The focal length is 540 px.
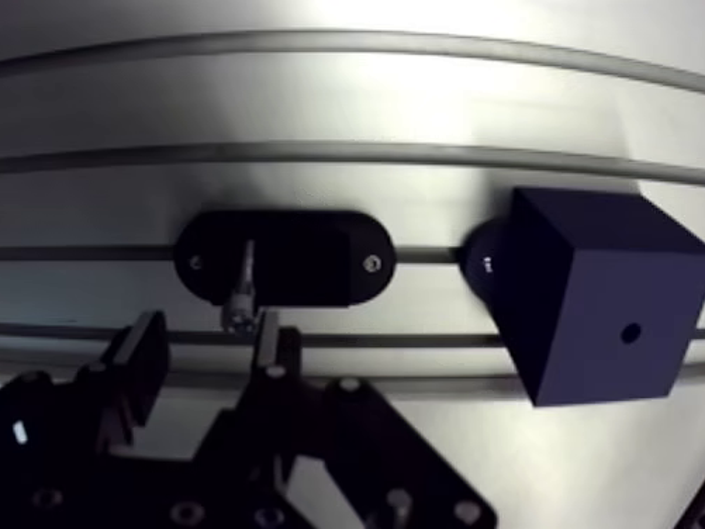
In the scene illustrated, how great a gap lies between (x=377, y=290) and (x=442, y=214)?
1.85 inches

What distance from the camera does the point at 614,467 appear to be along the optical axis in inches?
12.79

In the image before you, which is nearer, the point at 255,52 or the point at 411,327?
the point at 255,52

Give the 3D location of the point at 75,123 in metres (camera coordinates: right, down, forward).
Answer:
(-0.128, -0.068, 0.222)

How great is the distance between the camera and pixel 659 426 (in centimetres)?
31.0

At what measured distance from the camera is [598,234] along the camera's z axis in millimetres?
198

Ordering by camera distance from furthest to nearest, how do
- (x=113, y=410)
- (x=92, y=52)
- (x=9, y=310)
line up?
1. (x=9, y=310)
2. (x=92, y=52)
3. (x=113, y=410)

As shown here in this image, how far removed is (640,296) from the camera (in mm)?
195

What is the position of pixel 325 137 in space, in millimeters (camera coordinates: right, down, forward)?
(-11, -56, 233)

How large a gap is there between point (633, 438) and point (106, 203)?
1.146 feet

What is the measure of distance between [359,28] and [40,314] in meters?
0.226

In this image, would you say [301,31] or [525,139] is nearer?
[301,31]

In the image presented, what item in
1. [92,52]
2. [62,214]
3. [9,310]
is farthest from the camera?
[9,310]

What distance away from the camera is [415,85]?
22.5cm

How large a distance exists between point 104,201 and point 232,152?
68 mm

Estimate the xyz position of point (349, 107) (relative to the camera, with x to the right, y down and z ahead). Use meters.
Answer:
(-0.001, -0.068, 0.228)

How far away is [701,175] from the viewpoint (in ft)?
0.827

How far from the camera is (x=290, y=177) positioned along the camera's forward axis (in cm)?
24.1

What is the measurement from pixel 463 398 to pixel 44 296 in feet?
0.787

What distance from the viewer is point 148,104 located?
22.2 cm

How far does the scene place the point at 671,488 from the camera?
0.342 m

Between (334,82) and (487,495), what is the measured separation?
0.275m

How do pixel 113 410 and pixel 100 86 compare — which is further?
pixel 100 86
